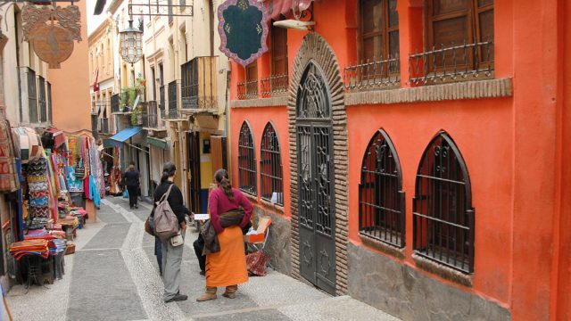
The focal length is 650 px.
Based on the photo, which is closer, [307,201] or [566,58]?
[566,58]

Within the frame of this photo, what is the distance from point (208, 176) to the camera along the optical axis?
672 inches

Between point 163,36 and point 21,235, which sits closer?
point 21,235

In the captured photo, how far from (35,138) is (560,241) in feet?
28.4

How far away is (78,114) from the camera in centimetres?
2108

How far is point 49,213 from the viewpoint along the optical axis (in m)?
12.1

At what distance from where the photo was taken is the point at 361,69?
26.2ft

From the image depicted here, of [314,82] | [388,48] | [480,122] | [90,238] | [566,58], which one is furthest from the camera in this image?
[90,238]

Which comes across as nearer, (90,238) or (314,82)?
(314,82)

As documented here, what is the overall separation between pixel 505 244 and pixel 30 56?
1248 centimetres

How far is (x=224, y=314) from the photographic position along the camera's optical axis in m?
7.71

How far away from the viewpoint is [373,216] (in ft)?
25.6

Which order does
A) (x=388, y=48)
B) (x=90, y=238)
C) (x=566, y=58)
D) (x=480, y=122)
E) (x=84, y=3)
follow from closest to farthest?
1. (x=566, y=58)
2. (x=480, y=122)
3. (x=388, y=48)
4. (x=90, y=238)
5. (x=84, y=3)

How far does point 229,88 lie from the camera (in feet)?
45.1

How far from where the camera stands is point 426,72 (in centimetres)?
660

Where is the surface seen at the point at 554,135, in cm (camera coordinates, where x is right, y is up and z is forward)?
(195, 18, 472)

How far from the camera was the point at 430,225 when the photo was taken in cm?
656

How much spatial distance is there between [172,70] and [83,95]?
125 inches

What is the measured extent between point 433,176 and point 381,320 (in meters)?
1.77

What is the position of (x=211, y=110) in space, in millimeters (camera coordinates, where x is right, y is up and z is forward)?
(-1702, 1152, 14875)

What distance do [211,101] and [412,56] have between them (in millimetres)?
8549

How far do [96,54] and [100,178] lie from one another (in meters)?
20.9

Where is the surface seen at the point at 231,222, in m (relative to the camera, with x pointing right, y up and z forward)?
(-0.70, -0.80, 8.39)
